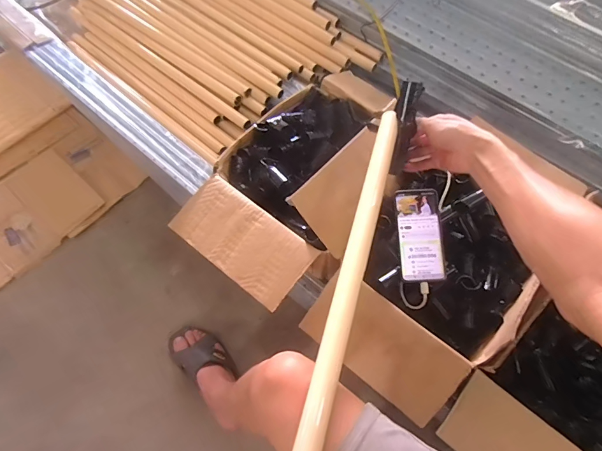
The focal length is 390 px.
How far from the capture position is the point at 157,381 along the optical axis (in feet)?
2.736

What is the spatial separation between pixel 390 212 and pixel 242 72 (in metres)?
0.577

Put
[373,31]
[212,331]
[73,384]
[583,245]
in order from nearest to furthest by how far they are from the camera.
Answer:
[583,245] < [73,384] < [212,331] < [373,31]

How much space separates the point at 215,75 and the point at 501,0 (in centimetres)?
70.5

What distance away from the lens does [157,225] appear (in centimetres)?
104.0

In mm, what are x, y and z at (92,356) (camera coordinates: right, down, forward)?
(-409, 260, 792)

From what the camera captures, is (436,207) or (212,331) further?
(212,331)

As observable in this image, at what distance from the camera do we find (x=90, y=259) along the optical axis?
959mm

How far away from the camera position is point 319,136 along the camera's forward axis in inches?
31.55

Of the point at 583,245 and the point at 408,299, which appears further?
the point at 408,299

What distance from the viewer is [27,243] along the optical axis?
1.024m

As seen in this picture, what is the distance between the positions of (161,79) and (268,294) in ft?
2.281

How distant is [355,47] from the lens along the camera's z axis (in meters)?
1.062

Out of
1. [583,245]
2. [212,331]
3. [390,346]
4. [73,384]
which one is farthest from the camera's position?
[212,331]

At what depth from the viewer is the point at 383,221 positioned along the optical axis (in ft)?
2.261

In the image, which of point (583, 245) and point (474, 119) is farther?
point (474, 119)

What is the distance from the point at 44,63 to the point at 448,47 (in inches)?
40.20

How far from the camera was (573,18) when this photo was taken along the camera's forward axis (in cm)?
83.7

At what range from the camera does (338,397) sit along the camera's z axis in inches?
15.65

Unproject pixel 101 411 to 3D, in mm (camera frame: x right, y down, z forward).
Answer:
(-382, 360, 767)

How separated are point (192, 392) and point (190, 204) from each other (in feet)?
1.345

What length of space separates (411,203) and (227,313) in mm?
500

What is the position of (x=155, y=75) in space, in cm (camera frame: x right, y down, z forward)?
(-37.2, -38.6, 106.2)
